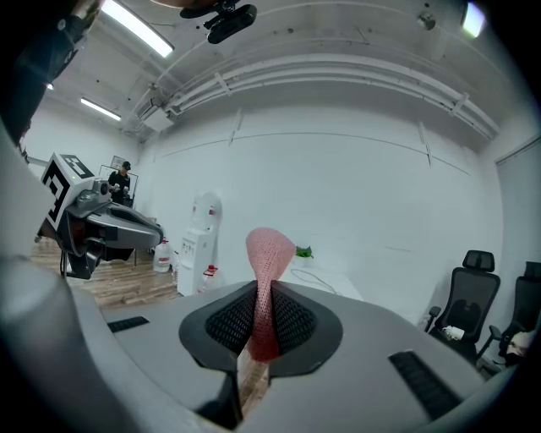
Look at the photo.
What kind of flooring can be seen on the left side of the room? Wood-look flooring
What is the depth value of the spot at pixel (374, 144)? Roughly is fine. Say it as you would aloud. one hundred four centimetres
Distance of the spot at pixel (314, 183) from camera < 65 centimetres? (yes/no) no
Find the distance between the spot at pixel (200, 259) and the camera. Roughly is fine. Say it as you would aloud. one hundred thirty-three centimetres
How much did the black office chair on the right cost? I can't tell the chair's price from the photo.
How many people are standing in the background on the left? There is one person standing there.
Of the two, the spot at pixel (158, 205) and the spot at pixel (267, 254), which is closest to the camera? the spot at pixel (267, 254)
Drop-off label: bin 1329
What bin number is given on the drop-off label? The drop-off label gives bin 1329.
